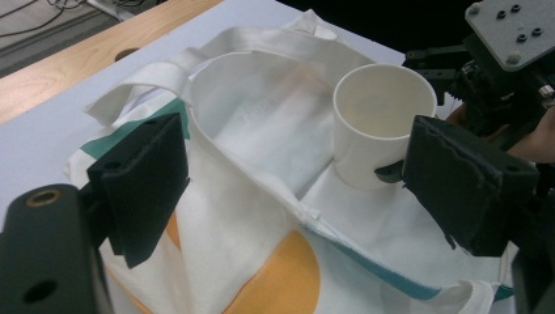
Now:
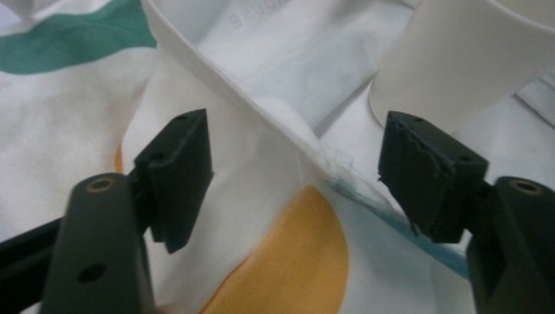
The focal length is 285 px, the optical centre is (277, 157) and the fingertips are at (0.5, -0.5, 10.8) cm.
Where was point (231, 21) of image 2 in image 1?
[238, 120]
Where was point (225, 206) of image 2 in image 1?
[239, 242]
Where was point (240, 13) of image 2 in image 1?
[244, 115]
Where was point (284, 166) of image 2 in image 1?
[276, 218]
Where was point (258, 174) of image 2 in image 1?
[259, 224]
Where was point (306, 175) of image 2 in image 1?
[291, 223]
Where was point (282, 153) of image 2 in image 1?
[274, 209]
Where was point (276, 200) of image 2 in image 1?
[272, 239]
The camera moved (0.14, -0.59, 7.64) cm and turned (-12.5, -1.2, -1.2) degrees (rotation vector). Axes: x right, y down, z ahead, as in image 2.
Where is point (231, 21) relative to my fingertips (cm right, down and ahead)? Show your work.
Same point in image 1: (238, 120)
Lens distortion: small
Without the rotation = (238, 120) rotated by (12.5, 1.2, 1.2) degrees = (244, 53)
Disparity in y = 53 - 21 = 32 px
Pixels from centre = 53 - 157 = -104 px
Depth = (focal length * move down - pixels from centre * move ahead) / disparity = (285 * (-0.59) - (-104) * 7.64) / 32 = (-168.15 - (-794.56)) / 32 = 626.41 / 32 = 19.6 cm
Right of the camera = (x - centre x) * depth / focal length = (231 - 277) * 19.6 / 285 = -3.2 cm
Down from the camera = (y - centre y) * depth / focal length = (21 - 157) * 19.6 / 285 = -9.4 cm
From the fingertips = (right, down, depth) - fingertips = (-3.2, -9.4, 19.6) - (0.5, -0.5, 10.8) = (-3.7, -8.9, 8.8) cm
Would closing now pinch that exact spot? no
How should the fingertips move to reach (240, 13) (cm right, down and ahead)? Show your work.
Same point in image 1: (244, 115)
Lens distortion: small
Without the rotation = (244, 115) rotated by (12.5, 1.2, 1.2) degrees = (250, 48)
Disparity in y = 48 - 13 = 35 px
Pixels from centre = 48 - 157 = -109 px
Depth = (focal length * move down - pixels from centre * move ahead) / disparity = (285 * (-0.59) - (-109) * 7.64) / 35 = (-168.15 - (-832.76)) / 35 = 664.61 / 35 = 19.0 cm
Right of the camera = (x - centre x) * depth / focal length = (240 - 277) * 19.0 / 285 = -2.5 cm
Down from the camera = (y - centre y) * depth / focal length = (13 - 157) * 19.0 / 285 = -9.6 cm
From the fingertips = (right, down, depth) - fingertips = (-2.5, -9.6, 19.0) - (0.5, -0.5, 10.8) = (-3.0, -9.1, 8.2) cm
Would closing now pinch that exact spot? no
